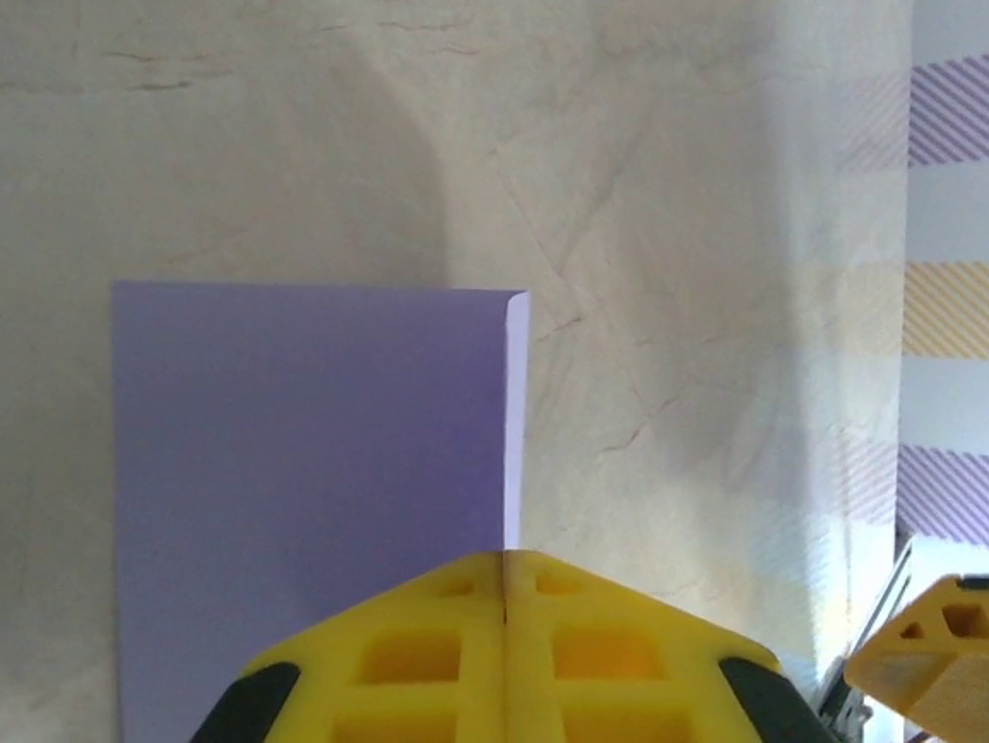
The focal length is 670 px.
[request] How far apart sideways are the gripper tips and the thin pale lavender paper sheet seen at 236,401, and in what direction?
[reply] left: 4.6 cm
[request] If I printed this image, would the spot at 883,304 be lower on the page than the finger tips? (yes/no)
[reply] no
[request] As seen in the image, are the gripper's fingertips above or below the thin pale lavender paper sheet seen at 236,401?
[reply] below
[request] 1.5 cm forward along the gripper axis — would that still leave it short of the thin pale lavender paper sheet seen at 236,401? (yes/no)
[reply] yes
